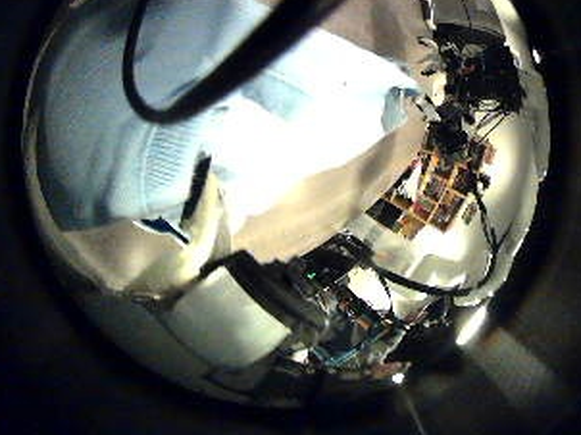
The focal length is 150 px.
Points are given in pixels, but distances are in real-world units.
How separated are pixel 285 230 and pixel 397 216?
270.3 cm

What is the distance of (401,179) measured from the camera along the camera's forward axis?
1405 millimetres

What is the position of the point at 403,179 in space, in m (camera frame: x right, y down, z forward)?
(1.260, -0.281, 1.381)

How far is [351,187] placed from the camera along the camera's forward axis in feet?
0.990

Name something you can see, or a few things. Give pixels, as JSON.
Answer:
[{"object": "cloth", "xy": [208, 122]}]

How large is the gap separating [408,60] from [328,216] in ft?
1.484

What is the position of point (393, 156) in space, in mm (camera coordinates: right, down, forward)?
(316, -148, 362)

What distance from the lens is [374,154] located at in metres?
0.279

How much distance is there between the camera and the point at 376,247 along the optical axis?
511mm

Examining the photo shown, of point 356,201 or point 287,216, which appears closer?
point 287,216

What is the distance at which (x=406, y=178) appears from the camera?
1.348m

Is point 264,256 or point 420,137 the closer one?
point 264,256

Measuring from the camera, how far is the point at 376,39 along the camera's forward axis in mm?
86

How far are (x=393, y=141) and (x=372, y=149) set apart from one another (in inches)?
4.93

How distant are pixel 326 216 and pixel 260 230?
14.6cm

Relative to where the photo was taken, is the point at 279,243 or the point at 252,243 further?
the point at 279,243

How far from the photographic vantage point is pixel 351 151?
21.0 centimetres

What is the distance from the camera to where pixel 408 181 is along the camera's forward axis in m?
1.332
